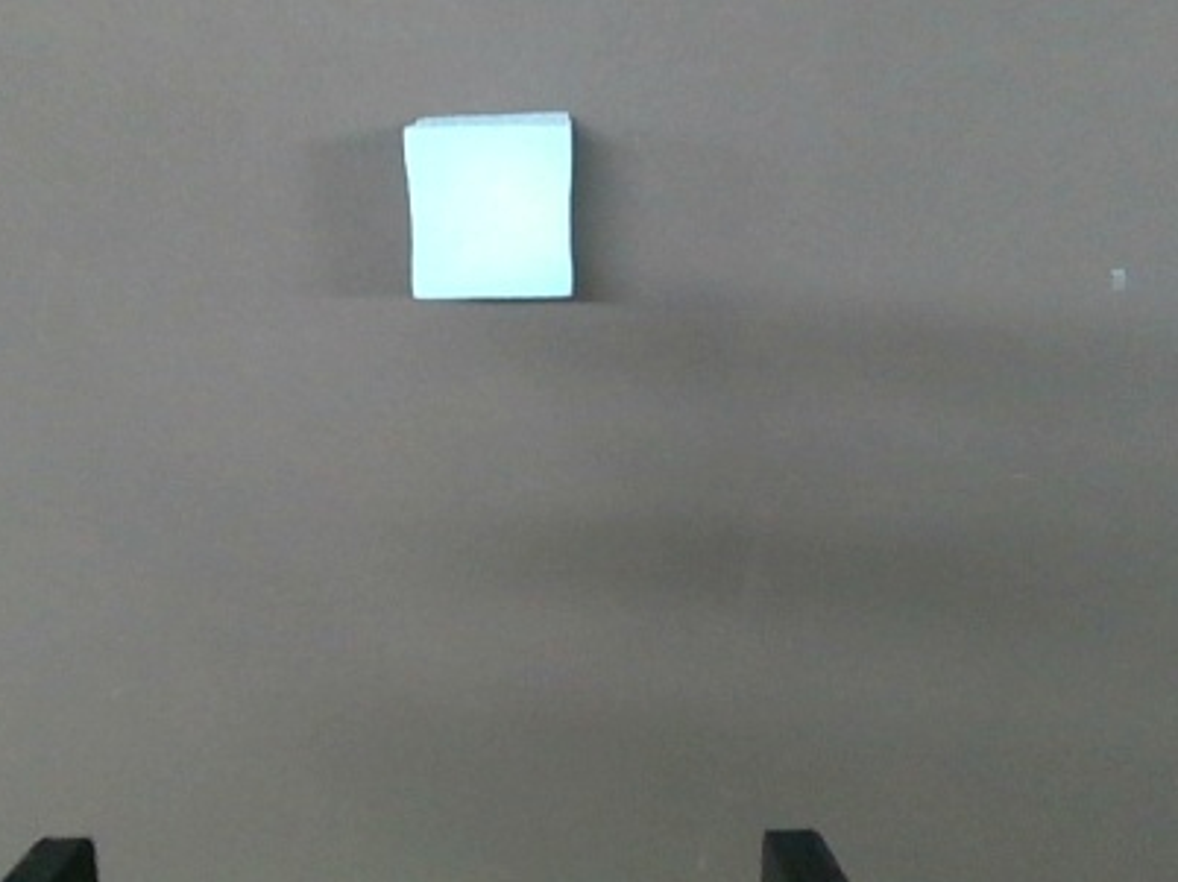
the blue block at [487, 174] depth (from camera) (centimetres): 43
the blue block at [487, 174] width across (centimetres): 6
